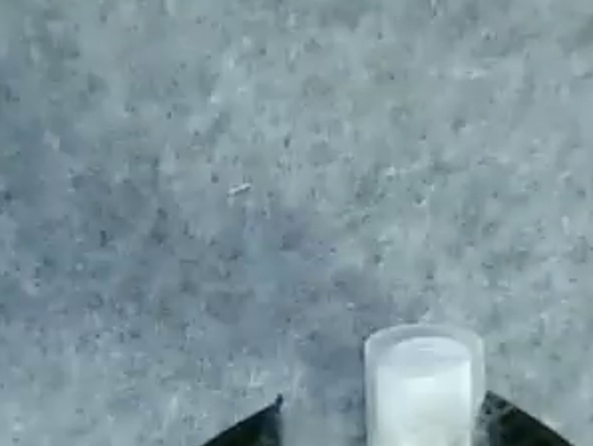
Is the point at (104, 8) in front of the point at (102, 419), as seen from the camera? Write 1 for yes and 0 for no.
Answer:
1
Range to the point at (554, 176), in cm? Roughly is fine. Write numbers in words.
Answer:
thirteen centimetres
How much distance separates the camera from the point at (184, 413), in cm? Roughly is fine. Write numbers in words.
Answer:
fifteen centimetres
What's the as-the-crow-flies distance from the point at (184, 413) to the point at (293, 92), in cm? Roughly is fine. Write numbers in words.
Answer:
six centimetres
How far off is the point at (94, 285) from whoever took this picture, in cm? Roughly is fine. Write numbers in words.
Answer:
fourteen centimetres
What distance is the point at (293, 92) from the camera at, in cm? Roughly is fine. Write numbers in words.
Answer:
thirteen centimetres
Are the camera and the point at (50, 303) separated by more than 8 centimetres? Write 1 for yes and 0 for no.
Answer:
1
